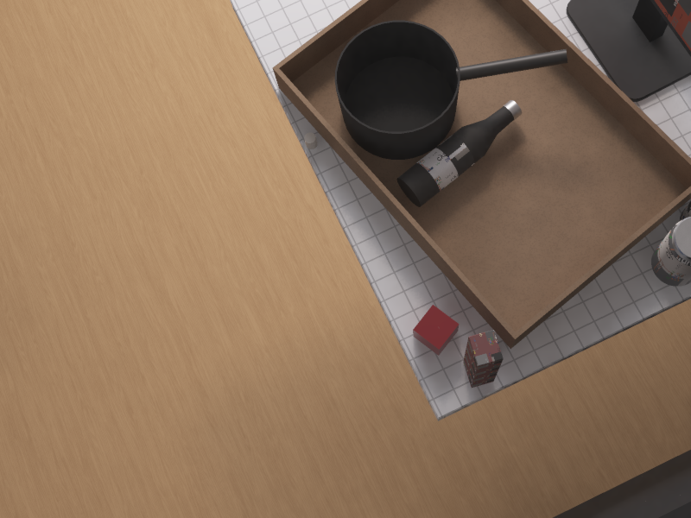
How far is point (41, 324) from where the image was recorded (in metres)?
2.558

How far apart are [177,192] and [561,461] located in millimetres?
1232

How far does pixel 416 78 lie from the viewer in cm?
165.0

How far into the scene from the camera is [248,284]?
8.347 ft

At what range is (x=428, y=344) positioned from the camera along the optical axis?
1.491 metres

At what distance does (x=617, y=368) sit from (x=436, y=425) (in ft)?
1.556

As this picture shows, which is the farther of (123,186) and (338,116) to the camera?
(123,186)

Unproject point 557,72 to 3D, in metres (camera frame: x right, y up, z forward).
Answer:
(0.361, 0.317, 1.636)

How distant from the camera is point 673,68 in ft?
5.296

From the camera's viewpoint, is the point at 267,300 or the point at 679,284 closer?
the point at 679,284

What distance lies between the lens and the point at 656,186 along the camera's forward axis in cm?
156.6

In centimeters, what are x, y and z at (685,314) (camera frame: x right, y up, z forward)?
(86.0, -14.1, 243.1)

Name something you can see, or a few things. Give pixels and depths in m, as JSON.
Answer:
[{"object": "block", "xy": [435, 330], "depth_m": 1.479}, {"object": "pot", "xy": [409, 86], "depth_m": 1.646}]

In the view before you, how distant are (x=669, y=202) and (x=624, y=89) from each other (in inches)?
8.20

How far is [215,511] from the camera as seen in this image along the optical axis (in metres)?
2.384

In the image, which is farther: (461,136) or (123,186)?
(123,186)

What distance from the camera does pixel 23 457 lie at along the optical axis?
2461mm

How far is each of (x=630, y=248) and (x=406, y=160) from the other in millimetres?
392
